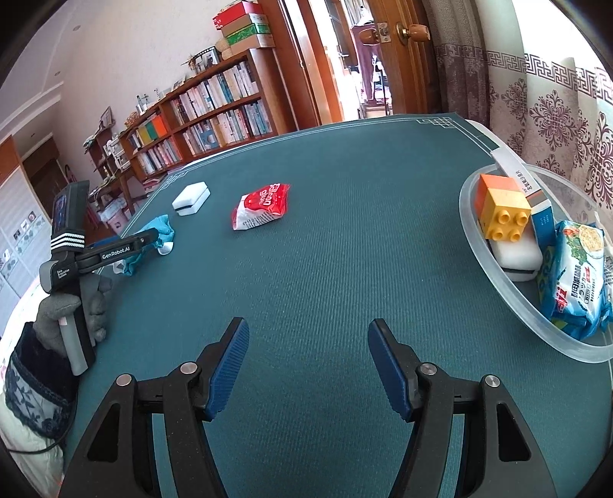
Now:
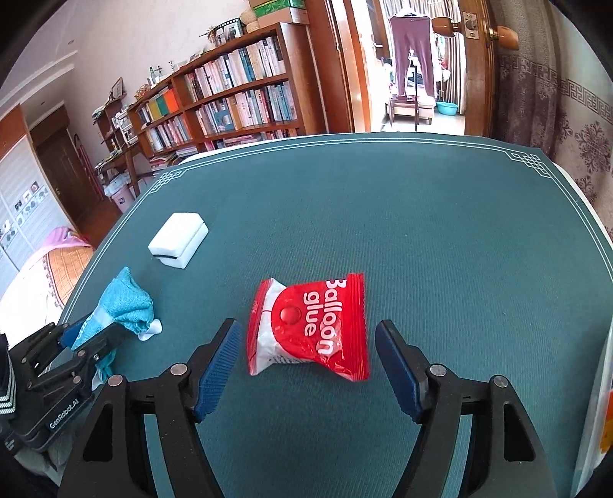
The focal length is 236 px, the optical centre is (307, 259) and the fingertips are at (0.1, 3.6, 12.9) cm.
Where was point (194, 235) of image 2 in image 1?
[202, 193]
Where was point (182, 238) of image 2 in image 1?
[195, 194]
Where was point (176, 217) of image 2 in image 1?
[189, 187]
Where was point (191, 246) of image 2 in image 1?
[201, 198]
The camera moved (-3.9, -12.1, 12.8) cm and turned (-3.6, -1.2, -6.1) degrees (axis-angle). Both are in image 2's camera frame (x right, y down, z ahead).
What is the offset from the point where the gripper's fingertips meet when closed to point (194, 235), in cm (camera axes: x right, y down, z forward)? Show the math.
Match in image 1: (202, 193)
Lens distortion: too large to triangulate
Depth by eye ≈ 21.1 cm
Right of the camera ≈ -11.0 cm
Down from the camera ≈ -2.3 cm
Offset = (right, down, depth) - fingertips = (-11.0, -2.3, 21.1) - (0.1, 3.6, 12.9) = (-11.1, -5.9, 8.2) cm
Between the fingers? no
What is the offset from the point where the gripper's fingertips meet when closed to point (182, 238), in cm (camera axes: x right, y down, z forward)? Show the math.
Match in image 1: (195, 194)
Lens distortion: too large to triangulate
Depth by eye ≈ 19.8 cm
Right of the camera ≈ -11.7 cm
Down from the camera ≈ -1.9 cm
Offset = (right, down, depth) - fingertips = (-11.7, -1.9, 19.8) - (0.1, 3.6, 12.9) = (-11.8, -5.5, 6.9) cm
Between the fingers? no
